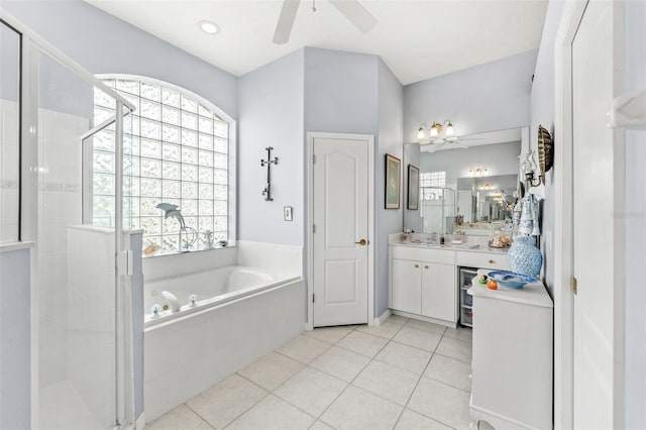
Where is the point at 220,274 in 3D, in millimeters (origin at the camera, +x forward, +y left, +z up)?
(3176, 1183, -682)

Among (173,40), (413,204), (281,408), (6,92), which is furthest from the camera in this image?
(413,204)

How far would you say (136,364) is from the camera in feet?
5.18

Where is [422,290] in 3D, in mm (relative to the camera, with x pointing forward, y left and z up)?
(3086, -1116, -844)

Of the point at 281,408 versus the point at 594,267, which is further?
the point at 281,408

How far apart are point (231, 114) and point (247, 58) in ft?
2.26

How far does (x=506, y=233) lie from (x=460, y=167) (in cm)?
89

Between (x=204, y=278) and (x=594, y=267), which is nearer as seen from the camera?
(x=594, y=267)

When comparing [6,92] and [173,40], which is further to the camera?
[173,40]

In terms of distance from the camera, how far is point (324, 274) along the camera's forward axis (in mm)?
2973

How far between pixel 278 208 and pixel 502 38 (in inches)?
112

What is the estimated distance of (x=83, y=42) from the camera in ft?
7.28

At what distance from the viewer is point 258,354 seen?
92.0 inches

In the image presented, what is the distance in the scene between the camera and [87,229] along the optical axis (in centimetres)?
130

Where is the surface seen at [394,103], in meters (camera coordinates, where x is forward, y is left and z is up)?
(3.41, -0.88, 1.38)

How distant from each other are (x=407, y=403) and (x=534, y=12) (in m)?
3.26

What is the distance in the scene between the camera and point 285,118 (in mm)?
3057

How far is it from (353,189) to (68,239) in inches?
93.6

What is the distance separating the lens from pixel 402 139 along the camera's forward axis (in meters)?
3.65

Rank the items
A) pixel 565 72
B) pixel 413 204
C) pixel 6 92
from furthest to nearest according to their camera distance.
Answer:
pixel 413 204
pixel 565 72
pixel 6 92

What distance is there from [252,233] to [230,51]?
2046mm

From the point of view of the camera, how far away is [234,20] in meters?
2.50

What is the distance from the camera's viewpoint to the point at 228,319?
2123mm
